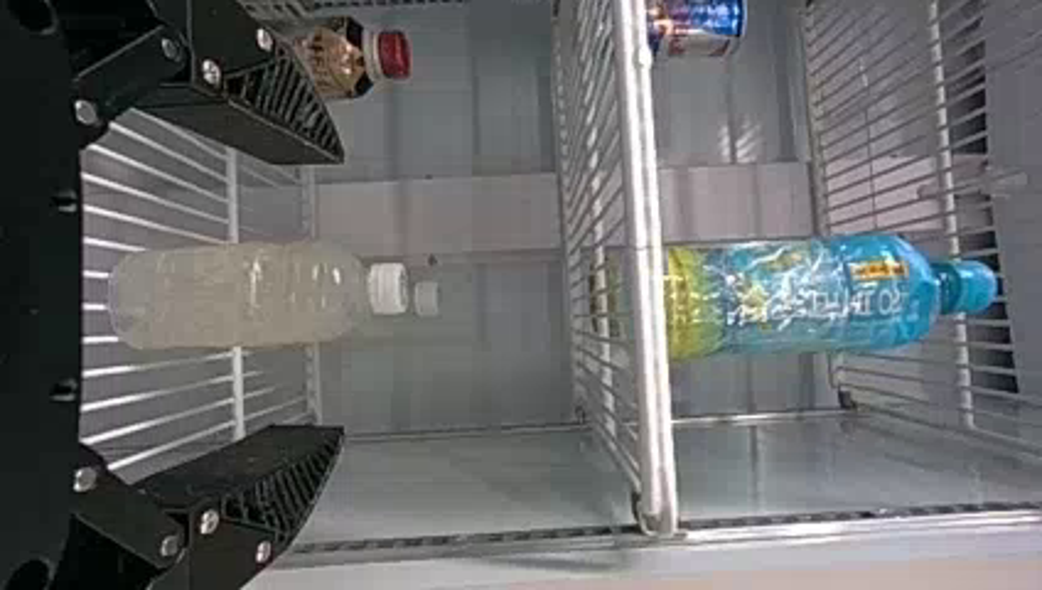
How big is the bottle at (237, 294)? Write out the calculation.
Real size ≈ 16.0 cm
Edge pixels: (109, 301), (408, 287)
Size in pixels = √((408 − 109)² + (301 − 287)²) = 299 px
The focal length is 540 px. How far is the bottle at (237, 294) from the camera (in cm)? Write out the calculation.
Distance from the camera = focal length × real size / size in pixels = 540 × 16.0 / 299 = 28.9 cm
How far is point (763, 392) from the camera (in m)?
0.594
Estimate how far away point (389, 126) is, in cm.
60.5
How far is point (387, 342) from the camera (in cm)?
59.5
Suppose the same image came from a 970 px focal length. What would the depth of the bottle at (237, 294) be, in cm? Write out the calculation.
Distance from the camera = focal length × real size / size in pixels = 970 × 16.0 / 299 = 51.9 cm
